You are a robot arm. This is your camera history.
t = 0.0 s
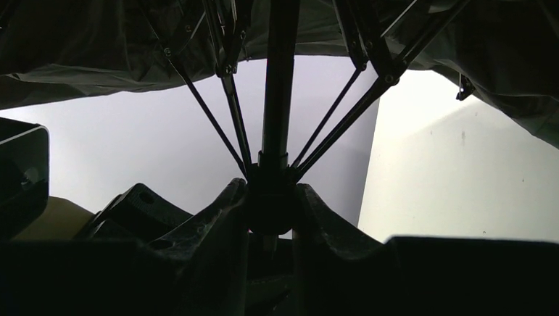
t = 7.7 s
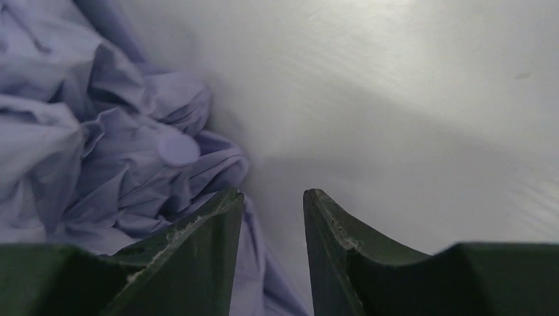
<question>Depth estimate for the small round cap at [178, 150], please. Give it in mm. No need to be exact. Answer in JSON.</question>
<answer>{"value_mm": 141}</answer>
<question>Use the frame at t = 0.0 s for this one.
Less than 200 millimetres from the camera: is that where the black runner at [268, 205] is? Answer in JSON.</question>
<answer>{"value": true}</answer>
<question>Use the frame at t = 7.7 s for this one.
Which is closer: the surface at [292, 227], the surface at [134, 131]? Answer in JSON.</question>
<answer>{"value": "surface at [134, 131]"}</answer>
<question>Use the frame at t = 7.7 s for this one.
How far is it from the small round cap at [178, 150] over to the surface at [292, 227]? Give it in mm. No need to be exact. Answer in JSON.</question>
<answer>{"value_mm": 88}</answer>
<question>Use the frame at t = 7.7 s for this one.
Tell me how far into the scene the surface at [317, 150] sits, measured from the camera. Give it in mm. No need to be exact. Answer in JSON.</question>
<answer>{"value_mm": 161}</answer>
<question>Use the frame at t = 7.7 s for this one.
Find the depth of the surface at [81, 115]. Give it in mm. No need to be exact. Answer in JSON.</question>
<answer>{"value_mm": 138}</answer>
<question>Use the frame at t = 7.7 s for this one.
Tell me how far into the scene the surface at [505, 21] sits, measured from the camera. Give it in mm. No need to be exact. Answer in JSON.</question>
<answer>{"value_mm": 106}</answer>
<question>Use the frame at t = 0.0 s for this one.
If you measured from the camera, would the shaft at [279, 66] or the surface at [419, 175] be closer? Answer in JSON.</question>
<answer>{"value": "shaft at [279, 66]"}</answer>
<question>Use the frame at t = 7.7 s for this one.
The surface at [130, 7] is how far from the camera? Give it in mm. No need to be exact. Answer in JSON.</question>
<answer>{"value_mm": 179}</answer>
